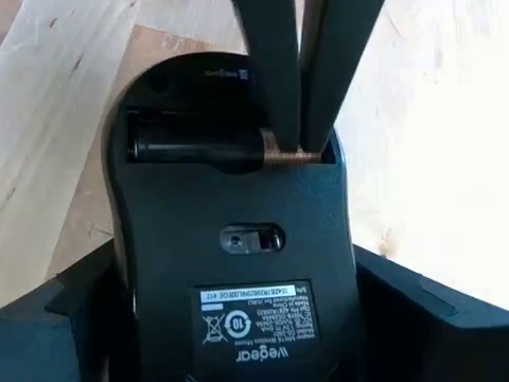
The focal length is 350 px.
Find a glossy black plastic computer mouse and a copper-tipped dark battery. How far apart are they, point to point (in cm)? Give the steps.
Glossy black plastic computer mouse: at (228, 244), depth ≈ 7.3 cm
Copper-tipped dark battery: at (213, 145), depth ≈ 7.8 cm
Offset in the image plane ≈ 2.2 cm
Depth offset = 7.8 − 7.3 = 0.5 cm
Total distance = √(offset in the image plane² + depth offset²) = √(2.2² + 0.5²) = 2.3 cm
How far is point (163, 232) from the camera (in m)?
0.07
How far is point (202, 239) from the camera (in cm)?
7.2
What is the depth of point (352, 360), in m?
0.07
